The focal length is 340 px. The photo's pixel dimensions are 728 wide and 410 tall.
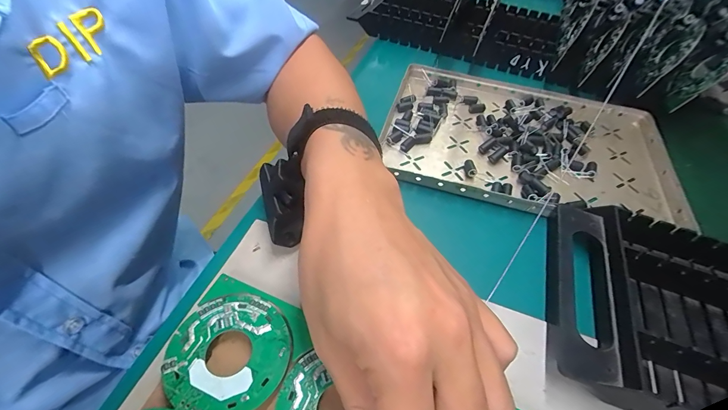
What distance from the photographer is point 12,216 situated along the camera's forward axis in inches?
8.16

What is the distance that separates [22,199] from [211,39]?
0.158m

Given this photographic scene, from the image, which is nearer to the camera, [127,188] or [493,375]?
[493,375]

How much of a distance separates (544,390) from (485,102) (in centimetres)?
30.0

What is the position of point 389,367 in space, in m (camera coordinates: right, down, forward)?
(0.010, 0.061, 0.128)

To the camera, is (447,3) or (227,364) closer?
(227,364)

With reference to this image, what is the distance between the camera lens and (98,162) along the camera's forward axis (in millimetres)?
233

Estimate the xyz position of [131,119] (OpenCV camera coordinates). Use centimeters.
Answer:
(-16.2, -6.0, 24.0)

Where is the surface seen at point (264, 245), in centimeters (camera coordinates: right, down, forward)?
(-7.5, 3.0, 26.1)

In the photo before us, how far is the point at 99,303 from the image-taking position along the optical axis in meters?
0.277

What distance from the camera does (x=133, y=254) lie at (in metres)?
0.291

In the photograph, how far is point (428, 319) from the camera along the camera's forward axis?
137 mm

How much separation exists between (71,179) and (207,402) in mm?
168

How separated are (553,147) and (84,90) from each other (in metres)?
0.385

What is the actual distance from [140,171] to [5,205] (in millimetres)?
77

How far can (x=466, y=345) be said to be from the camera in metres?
0.138

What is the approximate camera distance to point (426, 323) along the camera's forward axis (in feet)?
0.447

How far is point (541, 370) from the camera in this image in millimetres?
217

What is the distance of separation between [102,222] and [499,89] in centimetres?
41.2

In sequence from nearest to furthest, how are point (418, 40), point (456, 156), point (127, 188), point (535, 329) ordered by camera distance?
1. point (535, 329)
2. point (127, 188)
3. point (456, 156)
4. point (418, 40)

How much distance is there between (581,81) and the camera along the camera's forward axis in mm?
382

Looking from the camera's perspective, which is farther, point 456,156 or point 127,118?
point 456,156

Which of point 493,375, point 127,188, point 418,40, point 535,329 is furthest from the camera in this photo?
point 418,40
